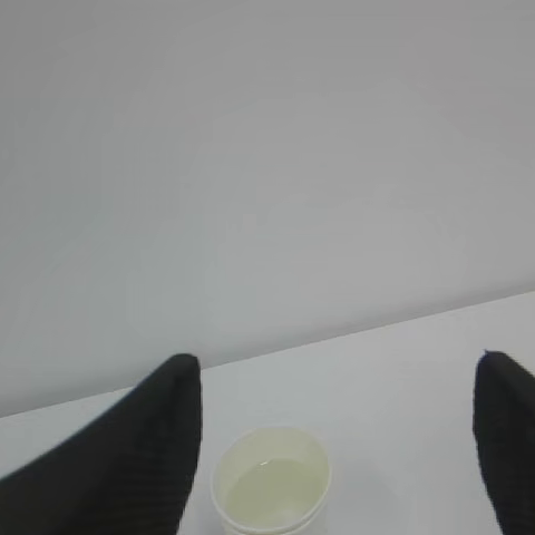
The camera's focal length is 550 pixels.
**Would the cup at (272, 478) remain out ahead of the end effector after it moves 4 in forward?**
yes

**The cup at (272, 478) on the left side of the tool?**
yes

